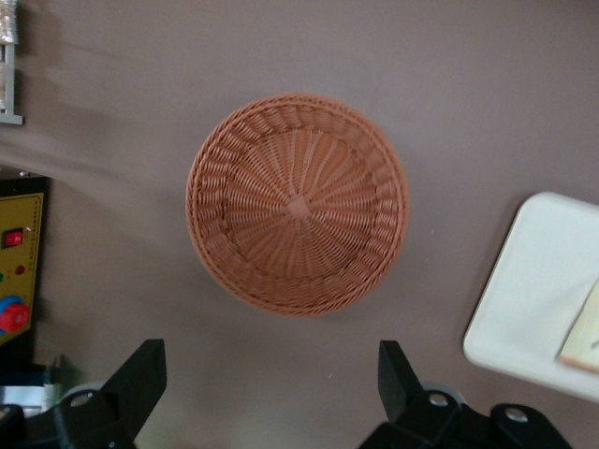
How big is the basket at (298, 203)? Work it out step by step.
True size ~ 29.0 cm
Edges: (186, 204), (408, 204)
Size in the image = 408 - 186 = 222 px
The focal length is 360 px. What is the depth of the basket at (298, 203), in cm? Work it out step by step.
Distance from the camera = focal length * true size / size in the image = 360 * 29.0 / 222 = 47.0 cm
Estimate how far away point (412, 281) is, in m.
0.54
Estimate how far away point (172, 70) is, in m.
0.51
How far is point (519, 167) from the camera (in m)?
0.49
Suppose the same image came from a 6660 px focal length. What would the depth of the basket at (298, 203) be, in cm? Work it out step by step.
Distance from the camera = focal length * true size / size in the image = 6660 * 29.0 / 222 = 870.0 cm
